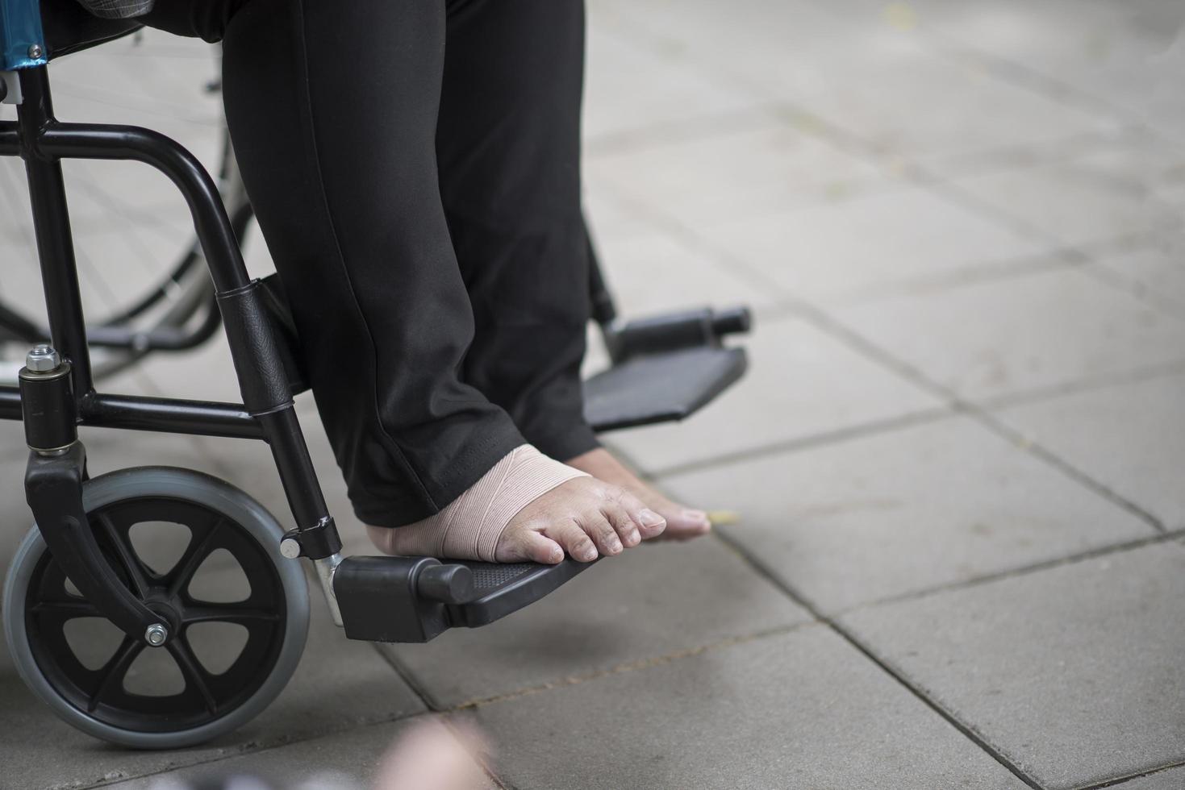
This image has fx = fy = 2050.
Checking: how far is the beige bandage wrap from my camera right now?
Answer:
1.42 meters
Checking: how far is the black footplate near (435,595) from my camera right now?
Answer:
1.34 meters
